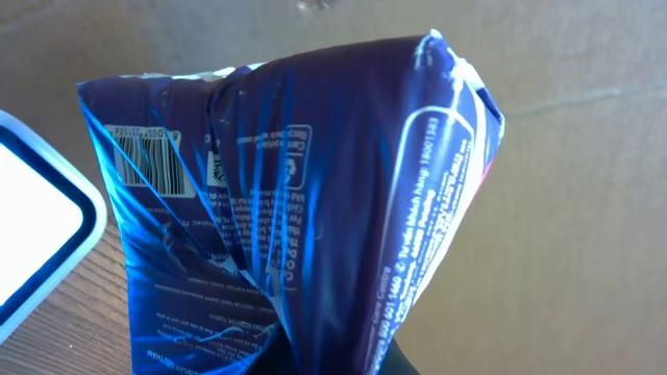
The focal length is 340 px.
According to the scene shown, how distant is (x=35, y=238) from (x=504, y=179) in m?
0.281

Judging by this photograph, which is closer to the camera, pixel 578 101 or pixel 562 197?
pixel 578 101

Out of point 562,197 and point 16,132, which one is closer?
point 16,132

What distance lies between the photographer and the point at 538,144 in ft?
0.745

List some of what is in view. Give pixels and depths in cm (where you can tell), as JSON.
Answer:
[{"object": "white scanner", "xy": [25, 245], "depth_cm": 15.0}, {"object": "purple snack bag", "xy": [302, 188]}]

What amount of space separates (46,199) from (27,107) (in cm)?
10.8

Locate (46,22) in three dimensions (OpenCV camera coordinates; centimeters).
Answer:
(-15.7, -9.1, 18.6)

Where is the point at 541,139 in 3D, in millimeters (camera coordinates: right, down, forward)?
(141, -31, 224)

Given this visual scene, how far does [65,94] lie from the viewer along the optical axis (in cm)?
21.3

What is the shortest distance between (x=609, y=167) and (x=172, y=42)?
0.298 meters

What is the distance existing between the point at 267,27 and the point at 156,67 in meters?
0.073

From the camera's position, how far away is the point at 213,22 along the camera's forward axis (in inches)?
7.09

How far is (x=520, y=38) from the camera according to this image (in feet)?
0.597

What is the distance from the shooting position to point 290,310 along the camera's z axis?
7.0 cm

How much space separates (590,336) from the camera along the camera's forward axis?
40.1 cm

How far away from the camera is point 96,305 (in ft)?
0.824

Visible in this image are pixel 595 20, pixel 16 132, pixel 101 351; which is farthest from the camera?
pixel 101 351

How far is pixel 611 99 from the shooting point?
0.204 metres
